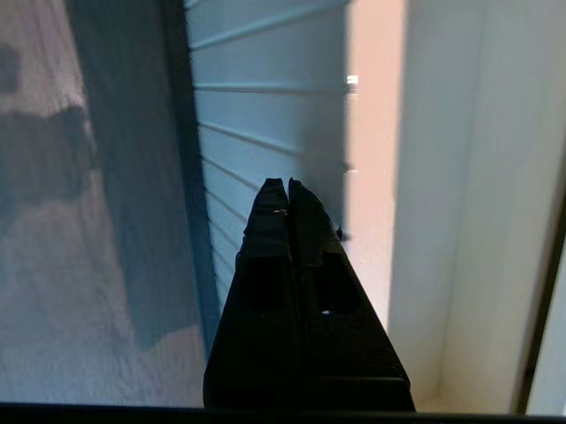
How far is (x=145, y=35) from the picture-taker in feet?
1.430

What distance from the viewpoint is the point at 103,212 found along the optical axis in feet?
1.544

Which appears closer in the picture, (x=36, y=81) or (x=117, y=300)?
(x=36, y=81)

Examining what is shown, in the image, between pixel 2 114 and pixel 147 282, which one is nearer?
pixel 2 114

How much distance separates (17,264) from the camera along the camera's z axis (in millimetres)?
439

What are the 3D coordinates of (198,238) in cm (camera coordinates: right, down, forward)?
(-12.2, 3.8, 54.5)

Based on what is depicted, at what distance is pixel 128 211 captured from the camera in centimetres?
48.7

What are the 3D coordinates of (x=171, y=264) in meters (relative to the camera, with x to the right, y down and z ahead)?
(-0.161, 0.076, 0.538)

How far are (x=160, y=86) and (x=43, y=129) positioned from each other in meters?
0.145

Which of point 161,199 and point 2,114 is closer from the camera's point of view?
point 2,114

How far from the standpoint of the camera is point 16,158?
1.338 ft

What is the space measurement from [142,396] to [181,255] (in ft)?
0.798

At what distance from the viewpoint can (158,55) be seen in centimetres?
45.0

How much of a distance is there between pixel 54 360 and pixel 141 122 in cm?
34.7

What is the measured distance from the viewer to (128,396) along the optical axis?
0.566m

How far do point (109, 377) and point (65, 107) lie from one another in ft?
1.274

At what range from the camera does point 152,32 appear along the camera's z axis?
1.439ft

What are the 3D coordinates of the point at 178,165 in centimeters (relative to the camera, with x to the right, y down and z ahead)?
(-14.0, -6.3, 50.2)

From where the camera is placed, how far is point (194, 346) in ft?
1.964

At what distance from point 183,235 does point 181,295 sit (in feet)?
0.320

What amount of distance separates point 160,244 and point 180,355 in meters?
0.195
